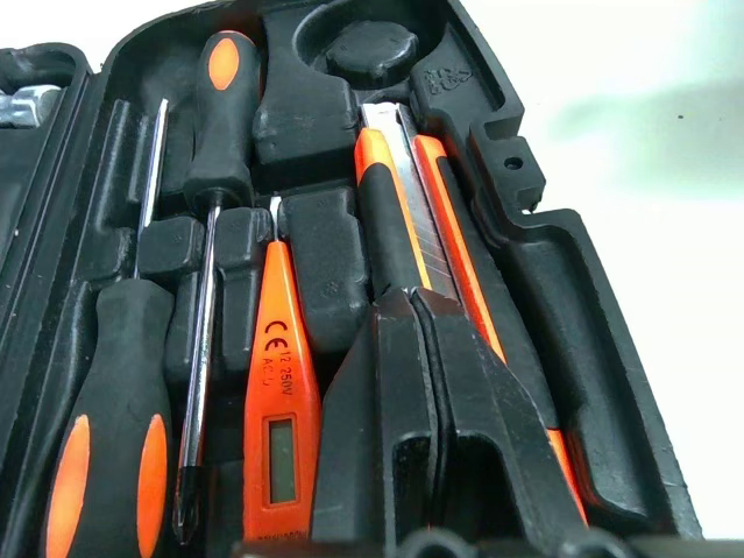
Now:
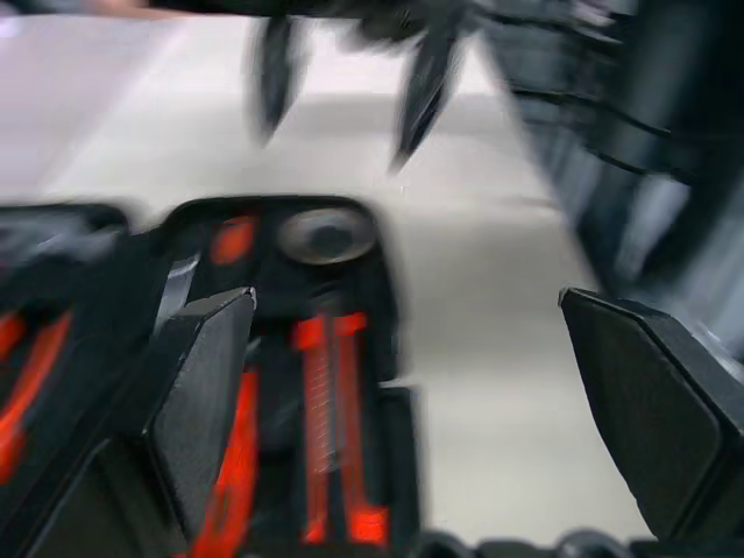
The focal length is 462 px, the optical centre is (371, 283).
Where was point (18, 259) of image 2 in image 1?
out of view
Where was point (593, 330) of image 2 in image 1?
on the gripper
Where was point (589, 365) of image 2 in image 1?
on the gripper
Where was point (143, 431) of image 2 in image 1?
on the gripper
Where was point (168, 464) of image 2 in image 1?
on the gripper
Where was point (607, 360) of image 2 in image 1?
on the gripper
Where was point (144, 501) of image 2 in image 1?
on the gripper
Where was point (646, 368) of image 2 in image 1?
on the gripper
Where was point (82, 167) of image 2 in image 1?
out of view
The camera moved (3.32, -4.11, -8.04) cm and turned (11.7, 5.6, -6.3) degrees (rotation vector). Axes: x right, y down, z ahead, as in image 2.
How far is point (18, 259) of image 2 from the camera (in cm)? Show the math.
In image 1: out of view, so can't triangulate
Depth ≈ 24.8 cm
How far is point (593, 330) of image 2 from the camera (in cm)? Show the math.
In image 1: it moves with the camera, so can't triangulate
Depth ≈ 8.9 cm
